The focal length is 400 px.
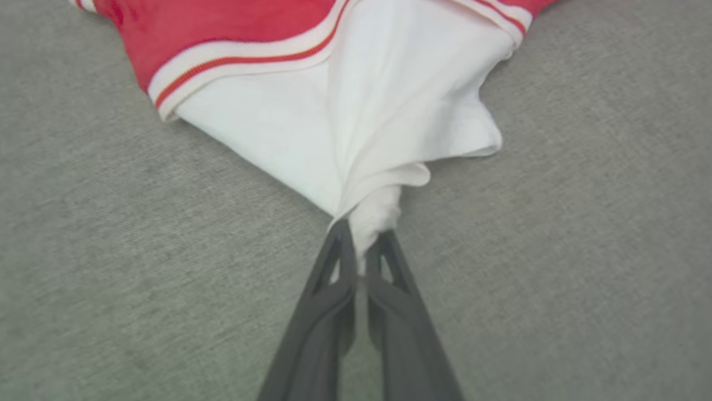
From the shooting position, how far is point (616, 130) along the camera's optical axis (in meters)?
0.152

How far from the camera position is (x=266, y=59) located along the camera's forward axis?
160 millimetres

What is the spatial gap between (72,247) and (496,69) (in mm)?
175

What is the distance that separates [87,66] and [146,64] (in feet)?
0.120

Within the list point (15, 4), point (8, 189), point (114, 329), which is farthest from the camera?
point (15, 4)

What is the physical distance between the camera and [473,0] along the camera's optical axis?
0.162 meters

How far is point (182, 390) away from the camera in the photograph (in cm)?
12.6

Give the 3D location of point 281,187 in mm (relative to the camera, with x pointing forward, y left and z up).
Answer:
(148, 27, 5)

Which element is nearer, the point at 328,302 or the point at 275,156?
the point at 328,302

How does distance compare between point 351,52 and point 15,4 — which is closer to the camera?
point 351,52

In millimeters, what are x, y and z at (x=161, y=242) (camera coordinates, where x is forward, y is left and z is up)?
(143, 67, -14)

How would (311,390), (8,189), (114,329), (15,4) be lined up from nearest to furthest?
(311,390), (114,329), (8,189), (15,4)

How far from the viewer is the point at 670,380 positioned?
122 millimetres

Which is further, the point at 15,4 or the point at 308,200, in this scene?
the point at 15,4

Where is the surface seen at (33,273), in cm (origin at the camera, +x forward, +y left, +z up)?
(14.2, 11.1, -2.5)

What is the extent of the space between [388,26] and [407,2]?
0.049 ft

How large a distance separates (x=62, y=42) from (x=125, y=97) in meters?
0.053

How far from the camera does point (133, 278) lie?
139 mm

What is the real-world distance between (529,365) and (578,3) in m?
0.159

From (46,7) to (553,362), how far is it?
0.895 feet

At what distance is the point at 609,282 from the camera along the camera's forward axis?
132 millimetres

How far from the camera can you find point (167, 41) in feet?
0.537

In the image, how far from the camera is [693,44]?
0.542ft
